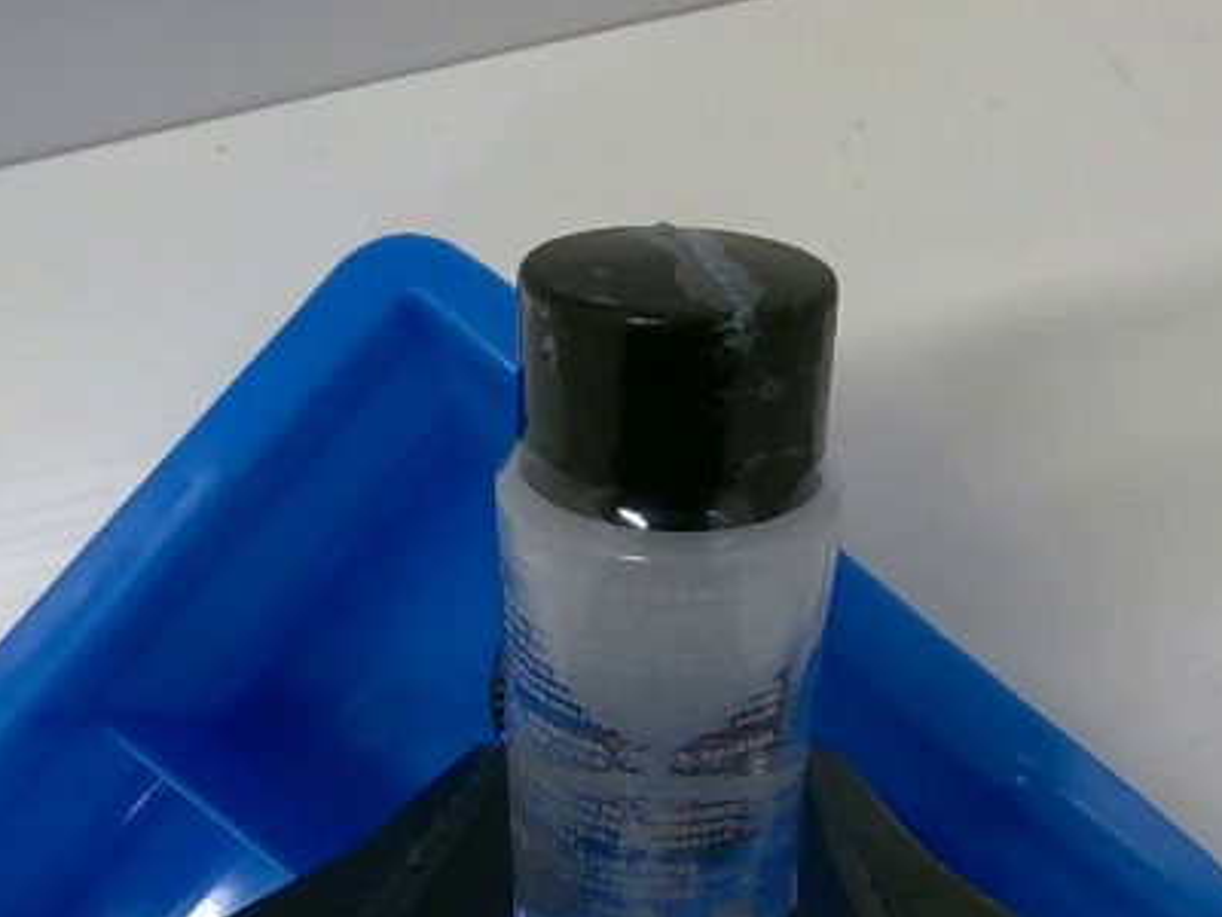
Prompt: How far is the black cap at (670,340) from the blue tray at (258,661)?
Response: 6.7 in

